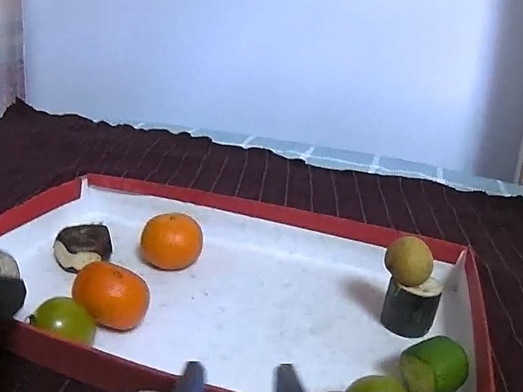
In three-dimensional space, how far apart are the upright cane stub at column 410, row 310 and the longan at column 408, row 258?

1.2 in

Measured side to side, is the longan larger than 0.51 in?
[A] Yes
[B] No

A

